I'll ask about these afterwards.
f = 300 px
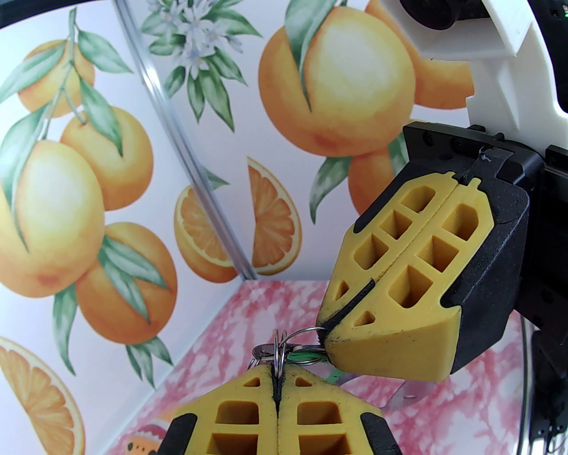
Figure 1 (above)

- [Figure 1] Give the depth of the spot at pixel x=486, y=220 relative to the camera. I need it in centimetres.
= 6.3
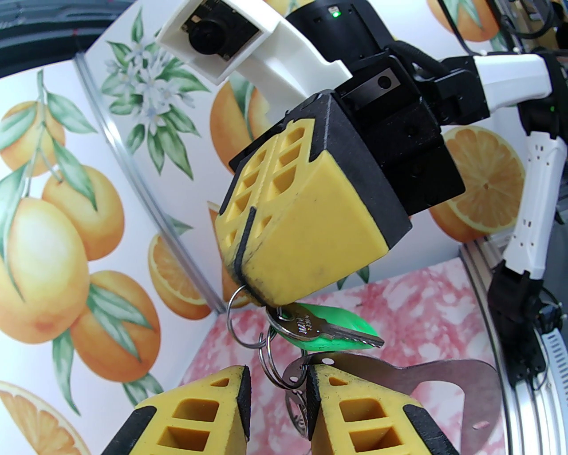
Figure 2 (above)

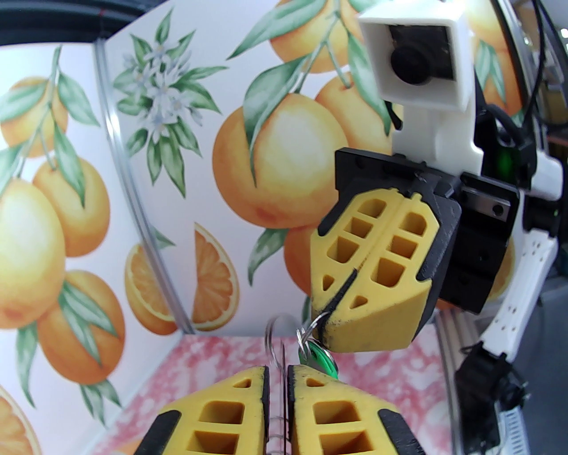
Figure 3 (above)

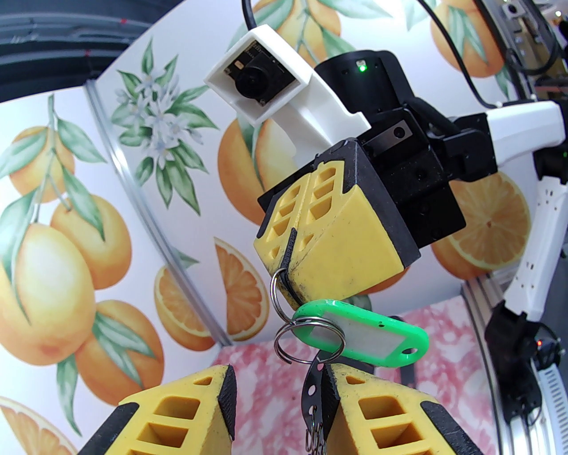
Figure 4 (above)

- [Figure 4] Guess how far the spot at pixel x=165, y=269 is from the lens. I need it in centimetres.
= 82.2
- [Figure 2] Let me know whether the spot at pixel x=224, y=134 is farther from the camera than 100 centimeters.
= no
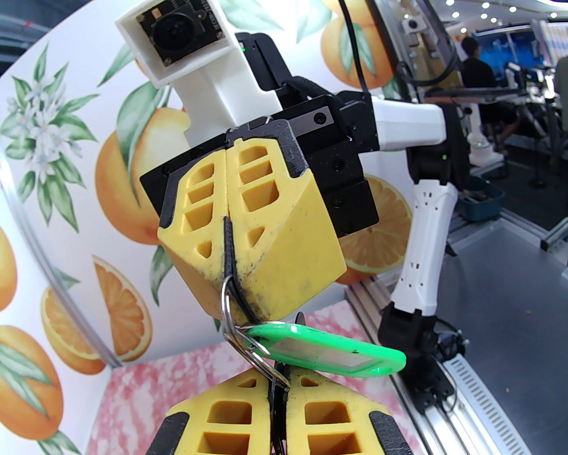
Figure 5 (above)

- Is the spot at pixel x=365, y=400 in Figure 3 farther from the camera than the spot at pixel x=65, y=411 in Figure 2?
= no
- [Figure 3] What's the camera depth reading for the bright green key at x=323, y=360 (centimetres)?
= 9.7
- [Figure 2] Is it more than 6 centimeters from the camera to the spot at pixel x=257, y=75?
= yes
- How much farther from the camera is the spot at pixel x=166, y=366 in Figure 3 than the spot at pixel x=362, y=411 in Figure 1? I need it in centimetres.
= 64.5
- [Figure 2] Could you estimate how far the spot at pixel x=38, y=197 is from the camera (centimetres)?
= 49.2
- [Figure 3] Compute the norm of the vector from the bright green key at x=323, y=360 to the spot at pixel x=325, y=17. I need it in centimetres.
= 62.1
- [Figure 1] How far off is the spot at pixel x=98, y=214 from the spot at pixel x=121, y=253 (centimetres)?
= 9.9
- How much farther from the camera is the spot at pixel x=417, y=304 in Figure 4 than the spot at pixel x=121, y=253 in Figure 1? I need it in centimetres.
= 9.9
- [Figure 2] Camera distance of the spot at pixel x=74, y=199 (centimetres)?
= 58.5
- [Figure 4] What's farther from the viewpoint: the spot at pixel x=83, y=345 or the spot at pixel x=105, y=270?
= spot at pixel x=105, y=270
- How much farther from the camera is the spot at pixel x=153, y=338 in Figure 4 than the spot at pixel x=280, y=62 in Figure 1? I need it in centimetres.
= 18.3
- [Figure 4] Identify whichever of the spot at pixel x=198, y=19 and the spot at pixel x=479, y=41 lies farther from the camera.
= spot at pixel x=198, y=19
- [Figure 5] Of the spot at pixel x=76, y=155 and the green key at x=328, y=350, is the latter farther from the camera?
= no
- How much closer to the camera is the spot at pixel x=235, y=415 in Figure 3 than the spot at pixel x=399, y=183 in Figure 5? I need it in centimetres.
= 59.4
